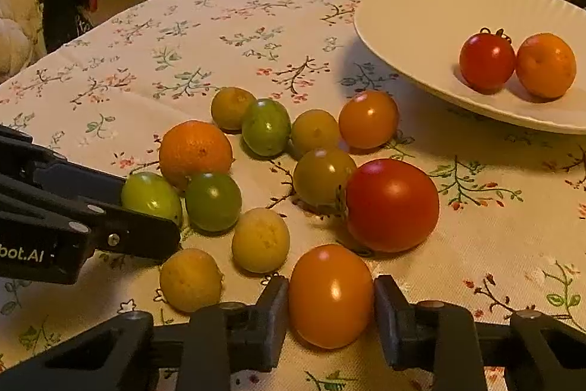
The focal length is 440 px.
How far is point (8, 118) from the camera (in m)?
0.285
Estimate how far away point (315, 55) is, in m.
0.318
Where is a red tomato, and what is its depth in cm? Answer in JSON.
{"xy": [391, 201], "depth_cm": 17.1}
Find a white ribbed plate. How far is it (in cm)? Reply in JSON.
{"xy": [415, 24], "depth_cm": 29.9}
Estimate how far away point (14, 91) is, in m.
0.316
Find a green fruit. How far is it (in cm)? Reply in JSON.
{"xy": [266, 126], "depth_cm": 22.8}
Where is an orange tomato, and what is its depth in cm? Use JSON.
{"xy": [328, 284], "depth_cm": 13.4}
